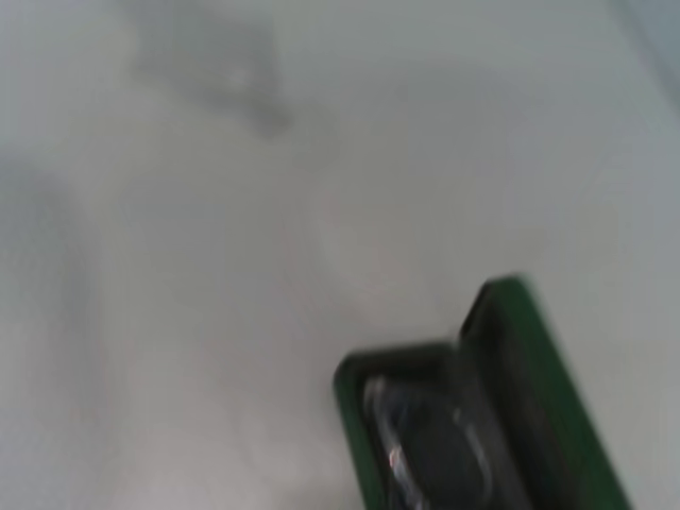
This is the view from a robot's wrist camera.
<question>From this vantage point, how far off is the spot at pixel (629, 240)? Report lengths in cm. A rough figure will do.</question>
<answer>43 centimetres or so.</answer>
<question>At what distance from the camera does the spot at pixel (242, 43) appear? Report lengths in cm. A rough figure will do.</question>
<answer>The spot at pixel (242, 43) sits about 41 centimetres away.</answer>
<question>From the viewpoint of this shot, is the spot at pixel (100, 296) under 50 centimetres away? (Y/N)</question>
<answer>Y</answer>
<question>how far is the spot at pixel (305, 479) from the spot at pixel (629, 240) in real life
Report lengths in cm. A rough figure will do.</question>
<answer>Around 28 centimetres, point to point.</answer>
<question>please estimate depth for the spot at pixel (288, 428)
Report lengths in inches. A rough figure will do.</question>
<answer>It's about 11 inches away.</answer>
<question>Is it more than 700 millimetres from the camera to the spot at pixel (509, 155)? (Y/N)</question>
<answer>N</answer>
